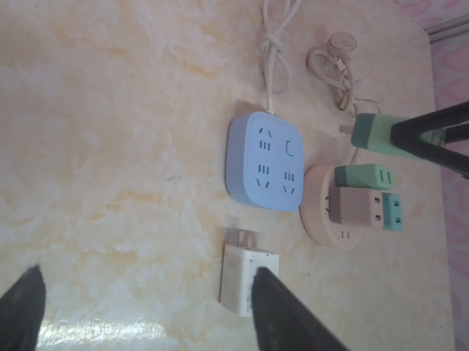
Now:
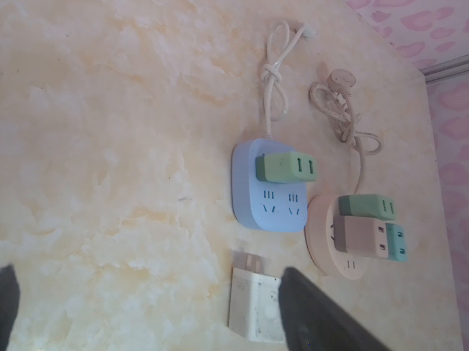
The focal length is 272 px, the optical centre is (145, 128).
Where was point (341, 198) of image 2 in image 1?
[337, 169]
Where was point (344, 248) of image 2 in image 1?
[339, 219]
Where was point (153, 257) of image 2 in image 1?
[141, 239]
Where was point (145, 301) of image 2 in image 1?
[133, 284]
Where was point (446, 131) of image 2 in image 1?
[448, 94]
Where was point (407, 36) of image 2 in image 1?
out of view
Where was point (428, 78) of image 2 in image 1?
[433, 38]
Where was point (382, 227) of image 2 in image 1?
[378, 198]
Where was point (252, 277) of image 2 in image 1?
[244, 254]
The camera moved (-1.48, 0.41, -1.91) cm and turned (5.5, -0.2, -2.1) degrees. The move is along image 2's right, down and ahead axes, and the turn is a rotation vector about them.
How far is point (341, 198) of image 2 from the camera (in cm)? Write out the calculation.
Match in image 1: (337, 169)
Lens distortion: small
Corrected for the turn = (337, 169) rotated by (-5.5, 0.2, 2.1) degrees = (340, 204)
Disparity in y = 204 - 198 = 6 px, too small to triangulate
Depth by eye ≈ 36.8 cm
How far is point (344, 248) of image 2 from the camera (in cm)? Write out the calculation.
Match in image 1: (339, 219)
Lens distortion: small, but non-square pixels can throw off triangulation
Depth by eye ≈ 33.6 cm
